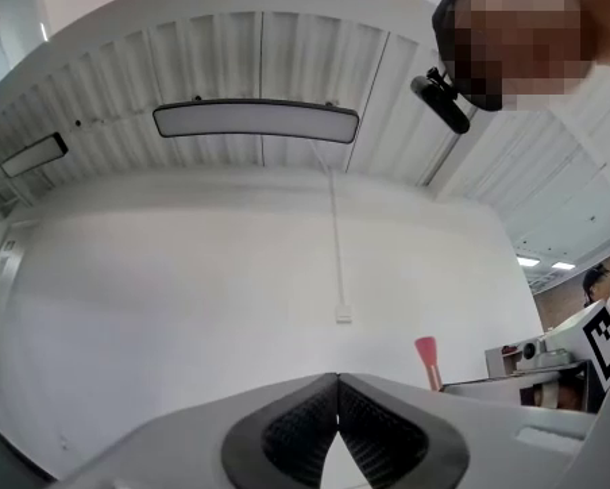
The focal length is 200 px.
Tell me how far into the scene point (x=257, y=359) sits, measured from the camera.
97.4 cm
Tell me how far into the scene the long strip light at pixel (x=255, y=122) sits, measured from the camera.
117.9 cm
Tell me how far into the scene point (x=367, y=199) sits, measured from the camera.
172.9 cm
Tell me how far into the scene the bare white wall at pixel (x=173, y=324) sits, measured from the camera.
105.4 cm
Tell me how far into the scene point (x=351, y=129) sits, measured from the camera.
116.8 cm
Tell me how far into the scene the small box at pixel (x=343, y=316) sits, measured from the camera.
109.9 cm
